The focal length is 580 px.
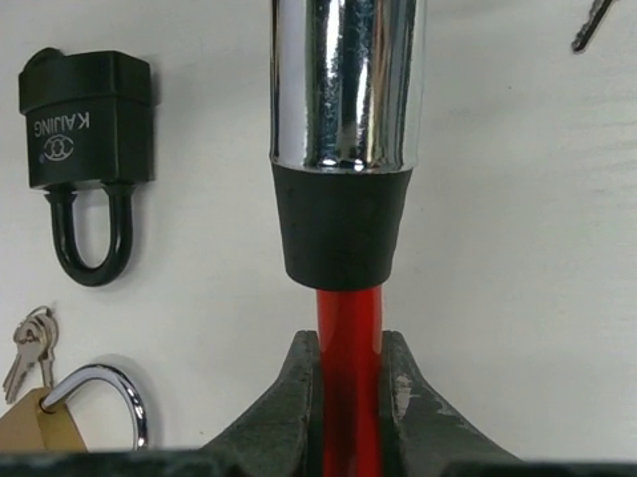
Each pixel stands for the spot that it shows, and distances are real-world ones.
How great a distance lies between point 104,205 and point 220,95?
0.235ft

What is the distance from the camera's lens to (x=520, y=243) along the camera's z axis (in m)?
0.167

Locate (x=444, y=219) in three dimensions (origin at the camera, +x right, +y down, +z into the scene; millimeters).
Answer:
(40, -6, 179)

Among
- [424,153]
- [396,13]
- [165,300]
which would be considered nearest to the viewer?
[396,13]

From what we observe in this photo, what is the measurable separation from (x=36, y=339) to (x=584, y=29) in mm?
251

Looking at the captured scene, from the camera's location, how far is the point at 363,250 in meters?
0.096

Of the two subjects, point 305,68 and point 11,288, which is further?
point 11,288

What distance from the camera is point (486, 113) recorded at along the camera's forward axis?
0.574 ft

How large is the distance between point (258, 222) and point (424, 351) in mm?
77

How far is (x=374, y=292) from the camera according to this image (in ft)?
0.337

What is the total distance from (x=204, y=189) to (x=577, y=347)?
0.146 meters

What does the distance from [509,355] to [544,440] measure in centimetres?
2.6

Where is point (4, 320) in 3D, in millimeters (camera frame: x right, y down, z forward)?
(-150, 40, 284)

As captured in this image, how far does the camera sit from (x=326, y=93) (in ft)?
0.283

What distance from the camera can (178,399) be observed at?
0.744ft

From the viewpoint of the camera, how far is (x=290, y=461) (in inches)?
2.81

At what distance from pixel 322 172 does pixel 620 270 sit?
106mm

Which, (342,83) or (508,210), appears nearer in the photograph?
(342,83)

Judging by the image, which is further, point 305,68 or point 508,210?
point 508,210

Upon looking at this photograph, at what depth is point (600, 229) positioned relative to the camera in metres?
0.156

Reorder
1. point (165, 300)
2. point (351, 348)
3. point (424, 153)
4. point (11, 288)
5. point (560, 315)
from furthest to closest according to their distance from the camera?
point (11, 288), point (165, 300), point (424, 153), point (560, 315), point (351, 348)

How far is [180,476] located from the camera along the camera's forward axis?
35 mm

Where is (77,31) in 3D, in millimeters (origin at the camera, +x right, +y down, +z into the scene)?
(-107, -92, 270)
